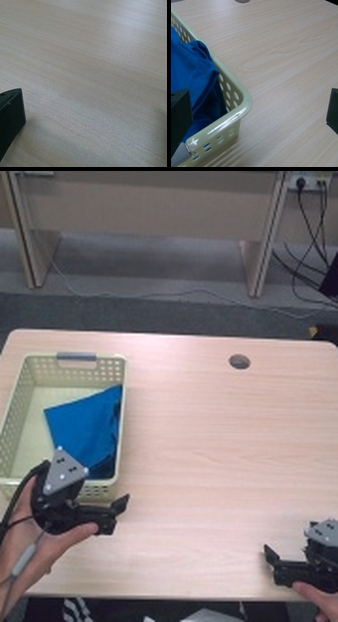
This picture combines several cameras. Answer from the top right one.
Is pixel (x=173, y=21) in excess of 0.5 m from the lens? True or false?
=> False.
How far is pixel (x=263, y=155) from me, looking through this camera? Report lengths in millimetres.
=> 186 mm.
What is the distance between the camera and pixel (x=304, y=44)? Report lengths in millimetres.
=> 346 mm.
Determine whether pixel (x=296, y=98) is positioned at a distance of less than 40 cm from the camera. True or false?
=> True.
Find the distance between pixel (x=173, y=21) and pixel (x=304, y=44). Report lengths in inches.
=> 10.6 in.
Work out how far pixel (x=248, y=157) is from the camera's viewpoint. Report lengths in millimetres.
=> 183 mm.
